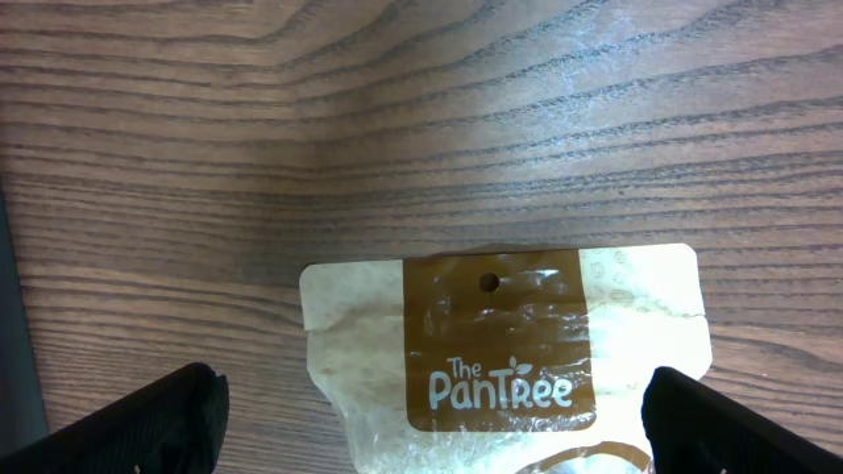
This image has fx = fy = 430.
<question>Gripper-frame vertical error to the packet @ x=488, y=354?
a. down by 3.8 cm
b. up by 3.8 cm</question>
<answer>a</answer>
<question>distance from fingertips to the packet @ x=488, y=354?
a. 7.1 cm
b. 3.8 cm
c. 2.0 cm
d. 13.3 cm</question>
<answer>a</answer>
